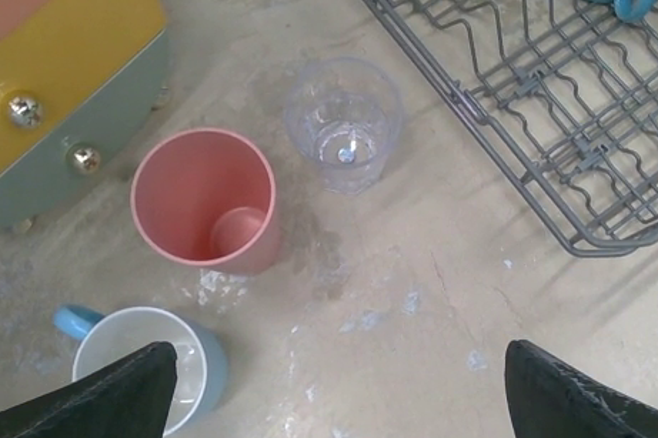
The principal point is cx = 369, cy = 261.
**Question:** Determine the 3D coordinates of the glossy light-blue ceramic mug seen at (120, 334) in the camera frame, defined as x right, y down, z forward, and express them in cm.
**Answer:** (-16.3, 4.8, 36.1)

**Question:** Relative to the camera, where is the pink cup? Axes are x right, y down, z forward; units are cm.
**Answer:** (-12.1, -5.4, 41.1)

